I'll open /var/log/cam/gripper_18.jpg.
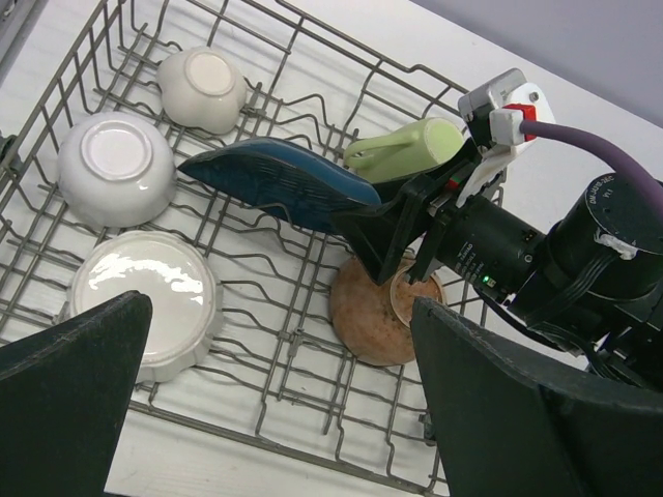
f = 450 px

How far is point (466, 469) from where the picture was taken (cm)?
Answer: Approximately 10.3 centimeters.
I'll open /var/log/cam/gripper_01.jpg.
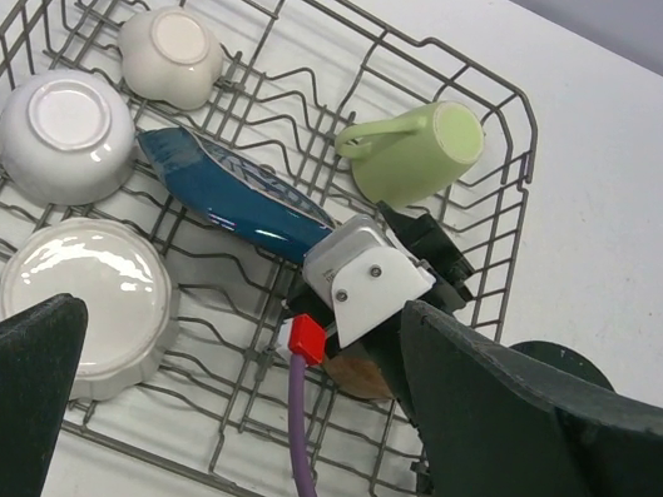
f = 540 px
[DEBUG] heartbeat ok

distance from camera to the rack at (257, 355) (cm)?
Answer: Approximately 45.6 centimeters.
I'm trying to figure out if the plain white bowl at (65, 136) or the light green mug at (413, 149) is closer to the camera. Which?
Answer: The plain white bowl.
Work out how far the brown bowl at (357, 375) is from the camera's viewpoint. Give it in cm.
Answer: Approximately 44.8 centimeters.
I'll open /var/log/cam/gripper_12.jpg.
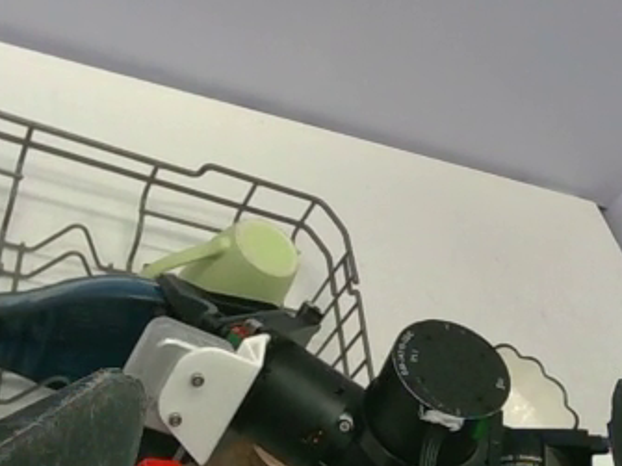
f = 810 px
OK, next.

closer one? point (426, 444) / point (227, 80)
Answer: Point (426, 444).
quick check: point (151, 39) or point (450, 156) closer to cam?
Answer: Point (151, 39).
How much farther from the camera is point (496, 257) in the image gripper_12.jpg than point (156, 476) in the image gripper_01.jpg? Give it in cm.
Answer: 57.6 centimeters.
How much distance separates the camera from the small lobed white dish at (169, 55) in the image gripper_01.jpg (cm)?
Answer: Approximately 44.9 centimeters.
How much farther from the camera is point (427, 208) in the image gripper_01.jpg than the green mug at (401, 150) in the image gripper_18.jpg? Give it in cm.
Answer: 9.4 centimeters.
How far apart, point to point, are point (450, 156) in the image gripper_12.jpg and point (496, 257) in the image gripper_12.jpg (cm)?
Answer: Approximately 17.4 centimeters.
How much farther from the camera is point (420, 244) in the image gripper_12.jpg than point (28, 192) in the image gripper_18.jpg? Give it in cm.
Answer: 52.6 centimeters.
